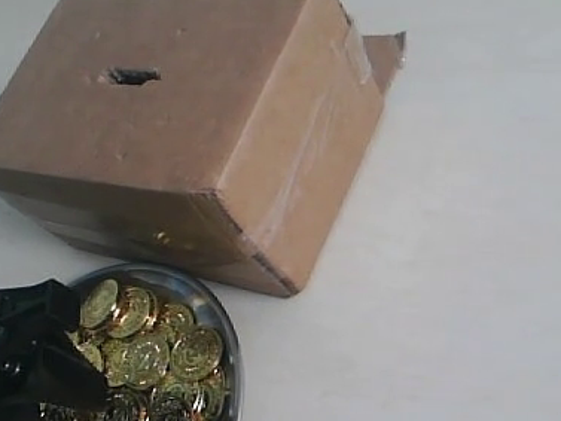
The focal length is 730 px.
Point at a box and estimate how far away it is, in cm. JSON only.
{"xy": [183, 124], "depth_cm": 35.7}
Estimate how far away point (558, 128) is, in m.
0.39
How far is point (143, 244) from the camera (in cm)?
43.1
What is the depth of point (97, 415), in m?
0.42
